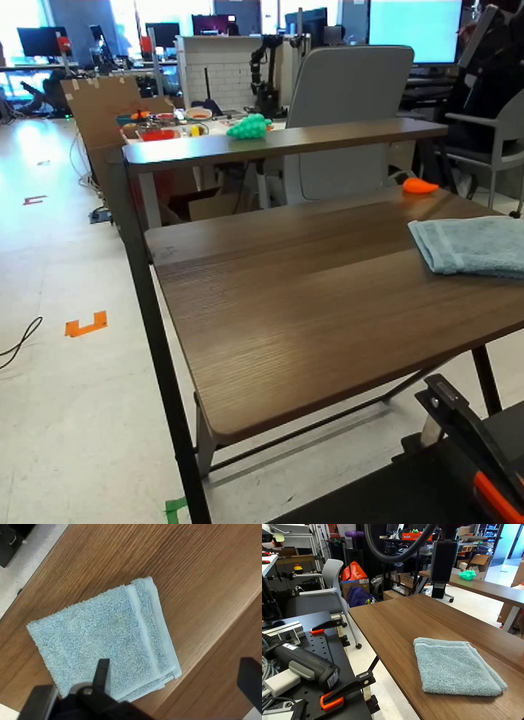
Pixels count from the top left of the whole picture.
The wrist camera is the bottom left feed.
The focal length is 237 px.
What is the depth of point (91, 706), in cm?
10.2
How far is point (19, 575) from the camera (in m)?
0.907
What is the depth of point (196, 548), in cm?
33.1
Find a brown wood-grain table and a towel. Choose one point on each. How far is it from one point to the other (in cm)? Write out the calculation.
Brown wood-grain table: pixel (220, 589), depth ~ 35.6 cm
Towel: pixel (110, 634), depth ~ 32.5 cm
Difference across the image ~ 17.6 cm
Depth difference = 35.6 - 32.5 = 3.1 cm
Distance = sqrt(difference across the image**2 + depth difference**2) = sqrt(17.6**2 + 3.1**2) = 17.9 cm
